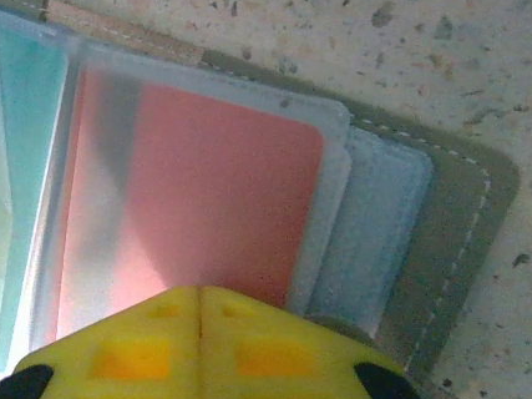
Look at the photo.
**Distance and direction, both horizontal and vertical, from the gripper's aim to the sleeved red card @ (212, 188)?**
Right 0.2 cm; up 2.0 cm.

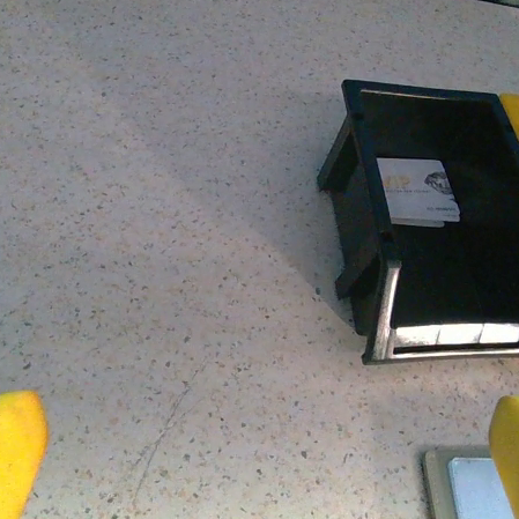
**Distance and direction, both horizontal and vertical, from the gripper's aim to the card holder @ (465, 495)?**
Right 11.7 cm; down 17.2 cm.

